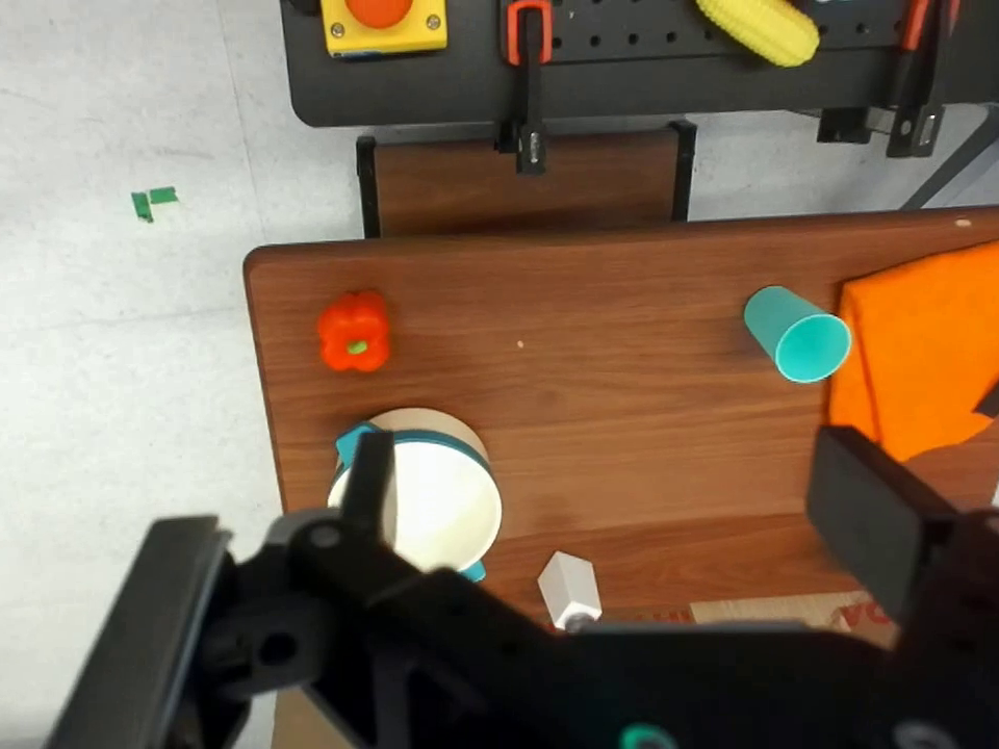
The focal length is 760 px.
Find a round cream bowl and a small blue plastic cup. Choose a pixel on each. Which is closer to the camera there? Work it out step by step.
Round cream bowl: at (444, 501), depth ≈ 57.7 cm
Small blue plastic cup: at (799, 335), depth ≈ 51.6 cm
Comparison: 51.6 < 57.7
Answer: small blue plastic cup
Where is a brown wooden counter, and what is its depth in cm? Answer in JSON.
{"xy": [625, 406], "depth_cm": 61.0}
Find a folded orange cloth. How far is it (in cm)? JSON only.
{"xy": [953, 333], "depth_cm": 60.2}
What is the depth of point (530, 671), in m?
0.08
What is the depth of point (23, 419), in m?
1.42
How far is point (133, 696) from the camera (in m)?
0.08
